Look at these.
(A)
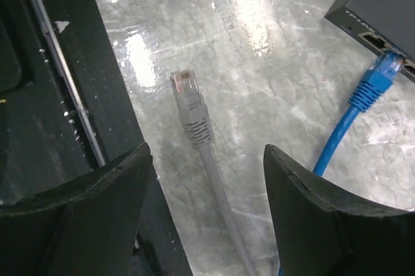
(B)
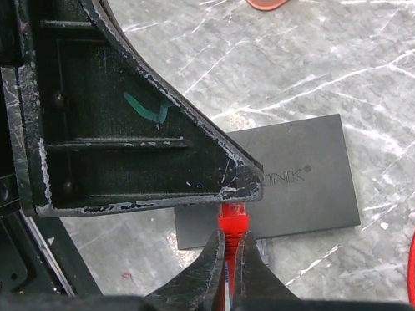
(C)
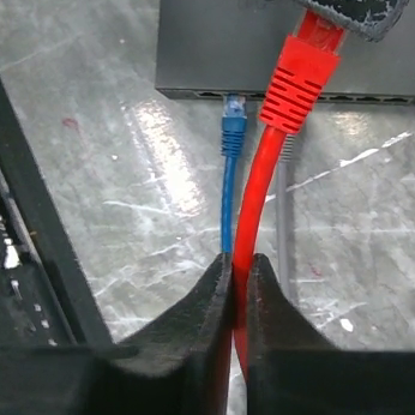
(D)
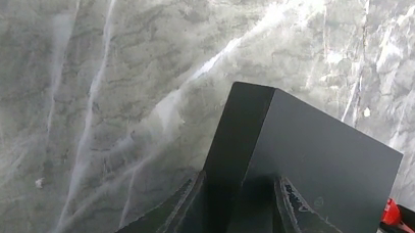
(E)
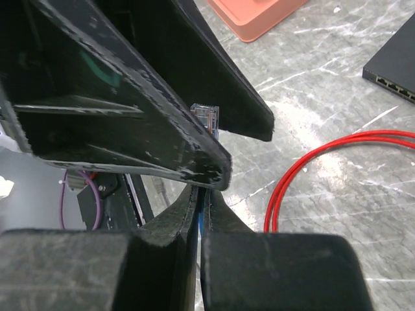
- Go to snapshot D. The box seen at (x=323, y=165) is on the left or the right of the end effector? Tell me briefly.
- My answer: right.
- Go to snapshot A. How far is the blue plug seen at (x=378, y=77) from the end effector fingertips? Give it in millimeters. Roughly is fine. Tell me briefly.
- Roughly 102 mm.
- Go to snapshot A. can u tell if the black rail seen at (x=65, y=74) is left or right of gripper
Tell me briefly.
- My answer: left.
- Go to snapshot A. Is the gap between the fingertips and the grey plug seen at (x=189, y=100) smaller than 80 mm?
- Yes.
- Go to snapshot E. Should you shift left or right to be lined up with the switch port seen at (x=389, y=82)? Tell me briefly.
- Right, that's it.
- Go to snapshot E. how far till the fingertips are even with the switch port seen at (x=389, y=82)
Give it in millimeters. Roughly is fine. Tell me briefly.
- 190 mm ahead.
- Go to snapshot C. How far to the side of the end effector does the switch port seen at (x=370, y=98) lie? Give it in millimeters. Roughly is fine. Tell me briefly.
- About 64 mm to the right.
